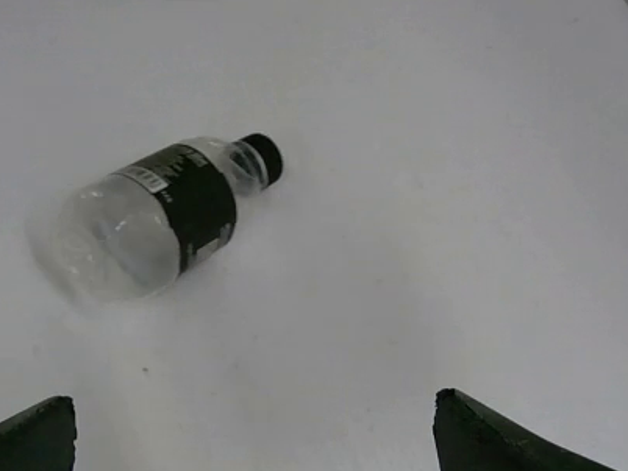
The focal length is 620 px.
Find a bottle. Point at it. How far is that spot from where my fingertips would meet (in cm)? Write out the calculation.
Where the fingertips would meet: at (254, 407), depth ≈ 14.9 cm
Bottle: at (157, 217), depth ≈ 28.8 cm
Forward = object depth − fingertip depth = 28.8 − 14.9 = 13.9 cm
Right of the fingertips ≈ -5.1 cm
Down from the fingertips ≈ -7.1 cm
Straight-line distance = √(forward² + right² + down²) = √(13.9² + (-5.1)² + (-7.1)²) = 16.4 cm
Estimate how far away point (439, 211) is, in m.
0.40
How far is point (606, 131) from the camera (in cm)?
45.2
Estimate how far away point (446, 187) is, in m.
0.40
